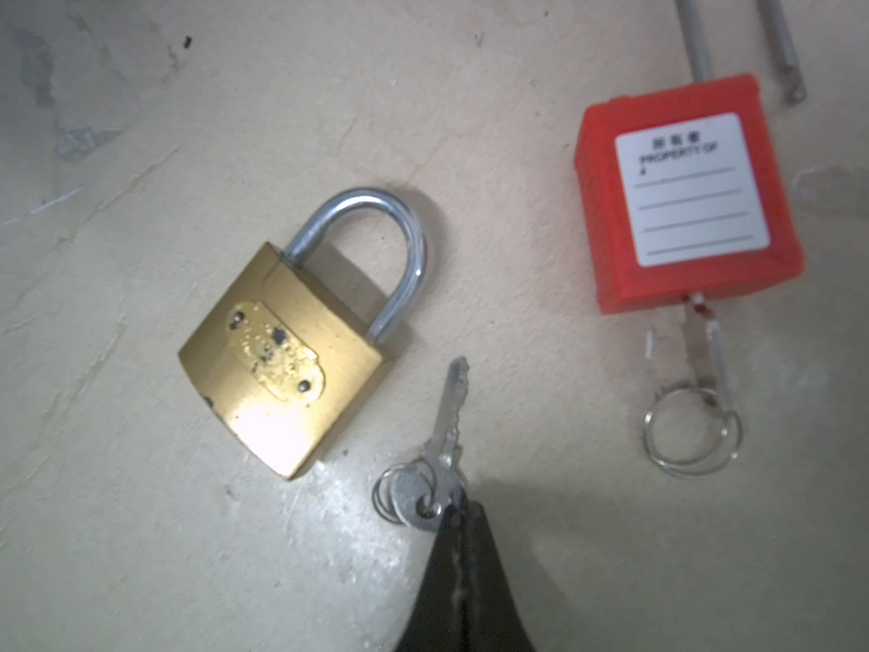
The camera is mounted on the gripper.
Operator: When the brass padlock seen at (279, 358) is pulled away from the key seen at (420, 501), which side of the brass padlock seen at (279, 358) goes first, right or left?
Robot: left
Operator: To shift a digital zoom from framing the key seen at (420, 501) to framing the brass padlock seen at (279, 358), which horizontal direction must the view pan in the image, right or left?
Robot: left
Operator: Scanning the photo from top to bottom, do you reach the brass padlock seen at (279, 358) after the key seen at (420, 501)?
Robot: no
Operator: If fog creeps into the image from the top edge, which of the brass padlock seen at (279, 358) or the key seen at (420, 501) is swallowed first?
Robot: the brass padlock
